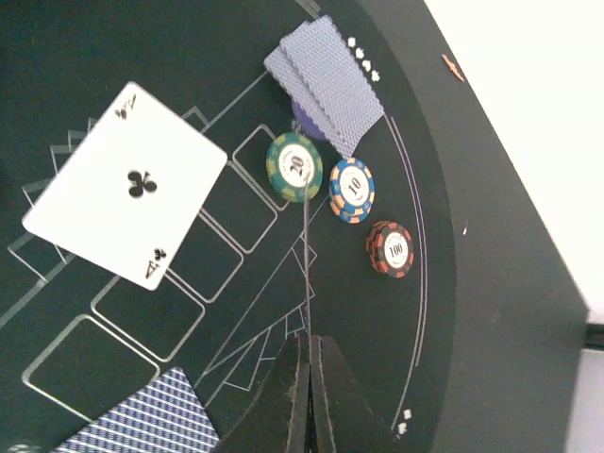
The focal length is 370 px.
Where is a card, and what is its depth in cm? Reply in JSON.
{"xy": [120, 207], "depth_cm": 17.4}
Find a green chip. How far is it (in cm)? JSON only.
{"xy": [294, 162], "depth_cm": 22.3}
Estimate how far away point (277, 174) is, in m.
0.215
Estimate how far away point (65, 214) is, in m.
0.161
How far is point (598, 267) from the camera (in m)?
0.483
